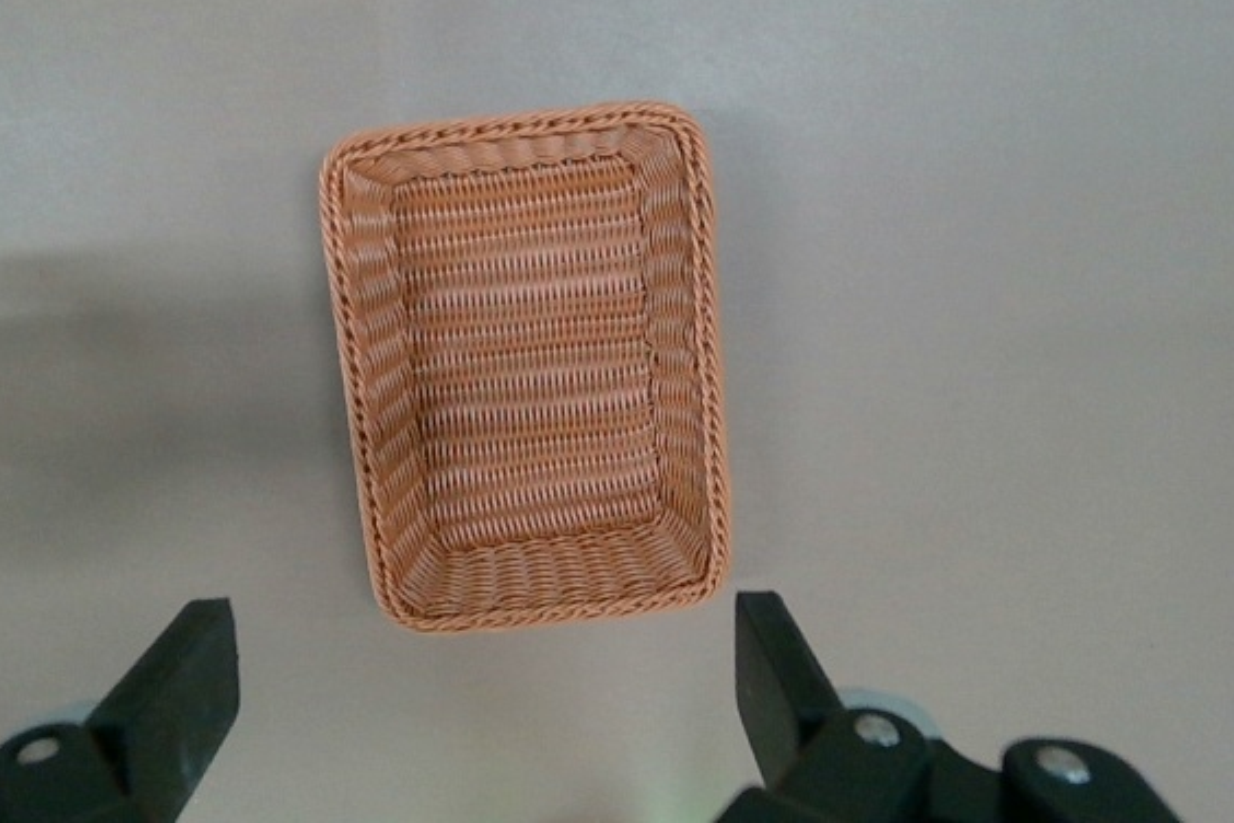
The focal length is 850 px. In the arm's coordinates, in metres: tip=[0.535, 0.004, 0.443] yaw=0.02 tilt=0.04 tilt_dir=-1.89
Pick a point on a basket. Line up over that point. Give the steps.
Basket: at (521, 259)
Spot straight below the gripper: (531, 287)
Gap right in the image: about -0.007 m
Gap up in the image: about 0.020 m
Image right, in the arm's axes = (cos(yaw), sin(yaw)) = (cos(0.02), sin(0.02)) = (1.000, 0.020)
Image up, in the arm's axes = (-sin(yaw), cos(yaw)) = (-0.020, 1.000)
Move = gap right * image right + gap up * image up = -0.007 * (1.000, 0.020) + 0.020 * (-0.020, 1.000) = (-0.007, 0.020) m
New position = tip + move = (0.535, 0.004) + (-0.007, 0.020) = (0.528, 0.024) m
Length of the move = sqrt((-0.007)^2 + 0.020^2) = 0.021 m
Lined up before the move (within 0.02 m)? 0.021 >= 0.02, so no
